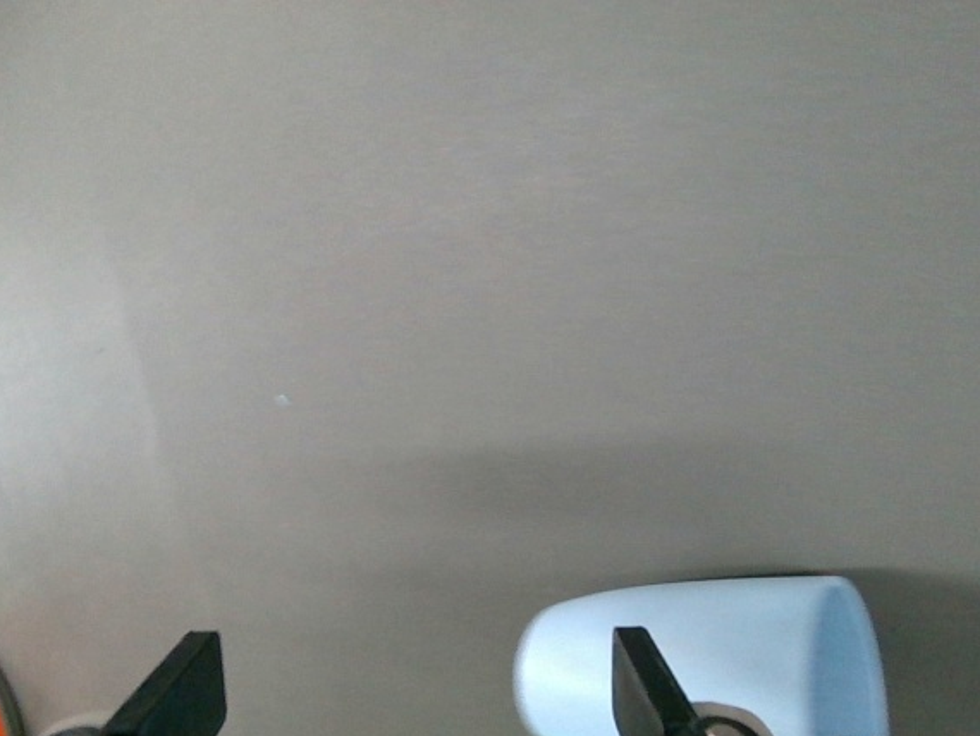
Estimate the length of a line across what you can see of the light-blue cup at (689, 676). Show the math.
Actual size ≈ 12.1 cm
Edges: (514, 690), (879, 662)
Size in pixels = √((879 - 514)² + (690 - 662)²) = 366 px
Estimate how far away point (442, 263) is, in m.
0.291
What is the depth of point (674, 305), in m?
0.238
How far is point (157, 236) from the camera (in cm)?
40.2
